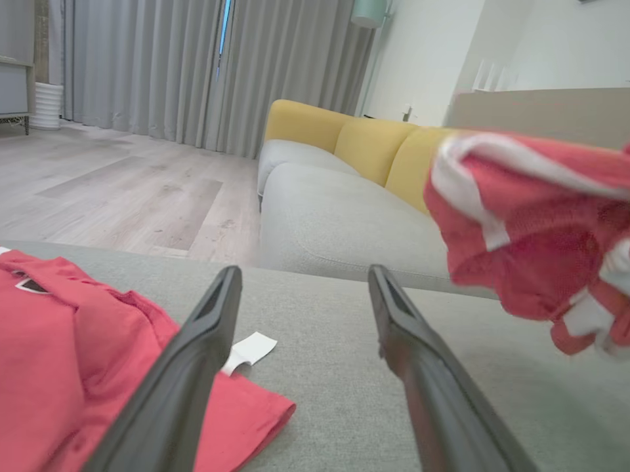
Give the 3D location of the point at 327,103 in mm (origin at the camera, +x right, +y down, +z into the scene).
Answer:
(134, -1409, 3493)

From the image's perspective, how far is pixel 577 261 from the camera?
0.761ft

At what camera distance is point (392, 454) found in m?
0.202

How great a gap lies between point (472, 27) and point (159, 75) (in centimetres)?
277.9

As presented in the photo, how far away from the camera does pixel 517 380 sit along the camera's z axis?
30.6 centimetres

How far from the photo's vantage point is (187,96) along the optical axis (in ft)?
10.655

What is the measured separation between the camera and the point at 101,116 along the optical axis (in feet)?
10.325

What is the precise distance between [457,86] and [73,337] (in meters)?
2.064

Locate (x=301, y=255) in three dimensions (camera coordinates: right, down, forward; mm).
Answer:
(-27, 40, 630)

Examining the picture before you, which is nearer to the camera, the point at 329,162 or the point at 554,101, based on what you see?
the point at 554,101

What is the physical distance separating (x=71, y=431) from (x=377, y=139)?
6.347 ft

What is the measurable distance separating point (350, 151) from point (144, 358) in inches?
89.71

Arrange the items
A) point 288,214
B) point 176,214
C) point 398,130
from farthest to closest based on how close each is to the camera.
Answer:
point 398,130 → point 176,214 → point 288,214

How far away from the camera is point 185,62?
123.36 inches

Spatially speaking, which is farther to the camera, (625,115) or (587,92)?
(587,92)

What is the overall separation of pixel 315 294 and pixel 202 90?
3.453 metres

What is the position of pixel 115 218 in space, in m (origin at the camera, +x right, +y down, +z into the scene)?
(-0.830, -0.073, 1.302)

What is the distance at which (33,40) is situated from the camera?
7.561 ft

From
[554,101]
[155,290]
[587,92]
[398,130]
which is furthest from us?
[398,130]

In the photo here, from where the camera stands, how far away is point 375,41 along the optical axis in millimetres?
3298

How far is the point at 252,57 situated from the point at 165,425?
3.703m

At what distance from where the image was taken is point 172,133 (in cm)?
333.0
